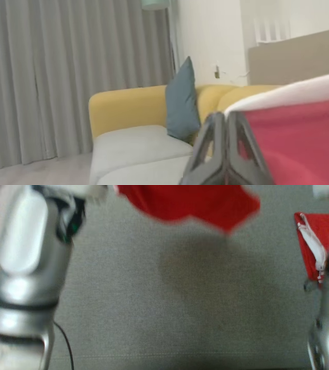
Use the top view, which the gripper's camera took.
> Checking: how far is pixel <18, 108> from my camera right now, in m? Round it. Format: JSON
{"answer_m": 3.5}
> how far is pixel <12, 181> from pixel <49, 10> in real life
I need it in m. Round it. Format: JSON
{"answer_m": 1.8}
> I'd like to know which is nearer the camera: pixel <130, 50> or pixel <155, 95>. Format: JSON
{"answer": "pixel <155, 95>"}
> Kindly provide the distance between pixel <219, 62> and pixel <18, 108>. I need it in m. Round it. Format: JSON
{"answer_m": 2.3}
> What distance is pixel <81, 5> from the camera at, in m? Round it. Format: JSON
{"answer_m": 3.6}
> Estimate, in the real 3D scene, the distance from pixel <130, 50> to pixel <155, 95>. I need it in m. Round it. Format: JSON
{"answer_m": 1.2}
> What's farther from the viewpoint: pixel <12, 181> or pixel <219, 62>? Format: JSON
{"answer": "pixel <12, 181>"}
